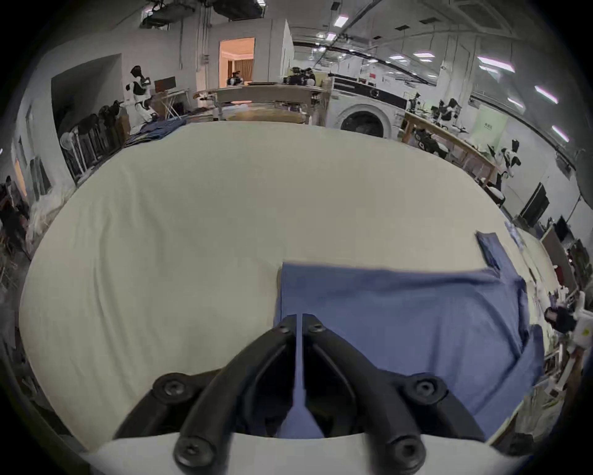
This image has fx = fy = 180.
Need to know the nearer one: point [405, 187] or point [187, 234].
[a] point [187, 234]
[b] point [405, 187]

[a]

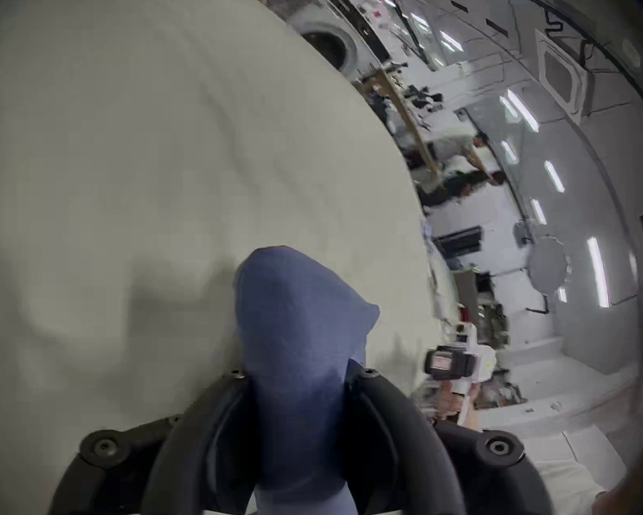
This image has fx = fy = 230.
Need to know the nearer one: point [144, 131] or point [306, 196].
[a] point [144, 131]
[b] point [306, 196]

[a]

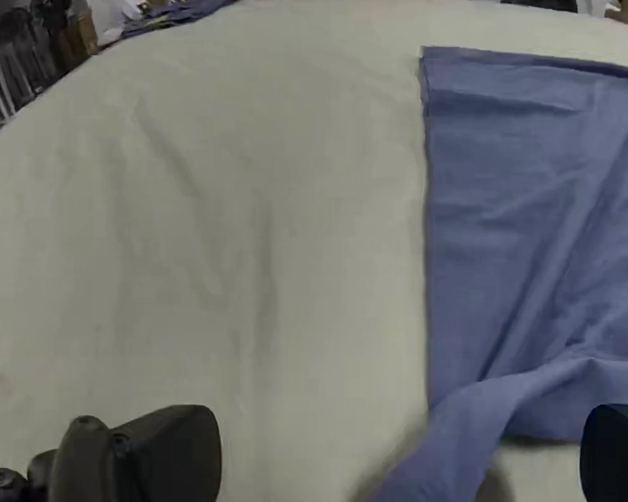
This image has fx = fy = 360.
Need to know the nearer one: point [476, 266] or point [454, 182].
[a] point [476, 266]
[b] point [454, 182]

[a]

